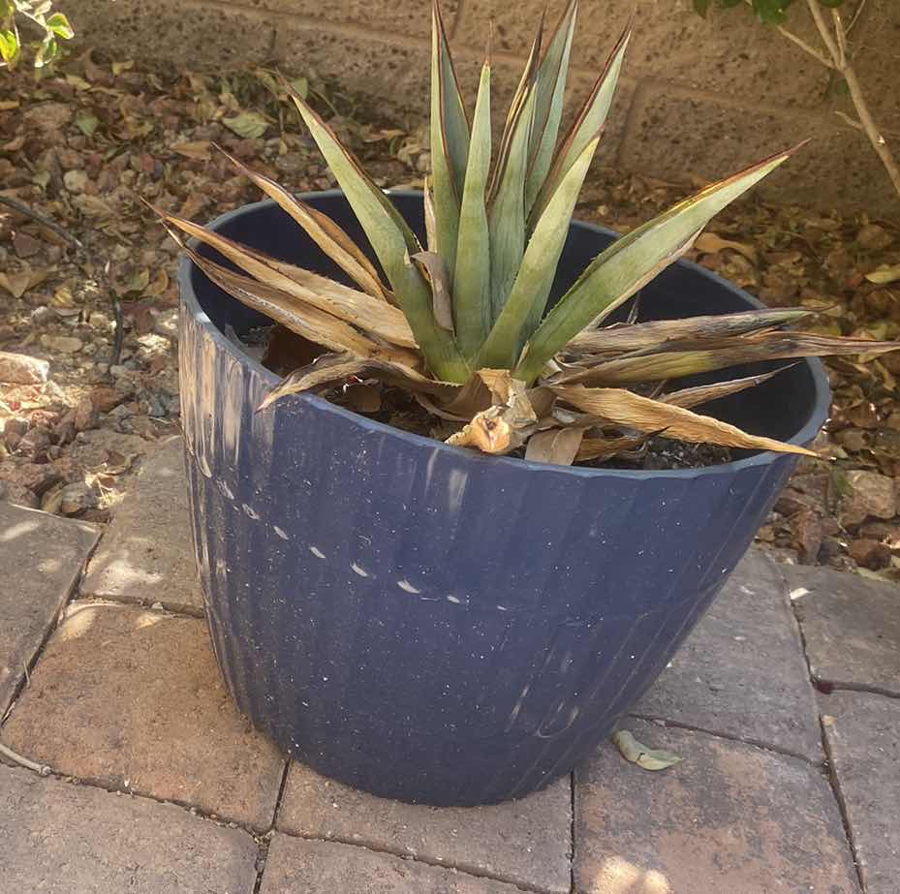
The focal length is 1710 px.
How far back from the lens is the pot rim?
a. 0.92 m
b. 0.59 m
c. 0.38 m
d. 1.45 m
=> a. 0.92 m
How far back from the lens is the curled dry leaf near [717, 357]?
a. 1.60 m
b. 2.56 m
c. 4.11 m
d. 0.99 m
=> d. 0.99 m
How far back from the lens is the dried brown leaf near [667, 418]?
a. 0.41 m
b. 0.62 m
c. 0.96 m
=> c. 0.96 m
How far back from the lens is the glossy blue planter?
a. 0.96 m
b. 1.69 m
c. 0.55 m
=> a. 0.96 m
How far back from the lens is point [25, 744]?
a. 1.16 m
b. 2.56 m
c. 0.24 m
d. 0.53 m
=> a. 1.16 m
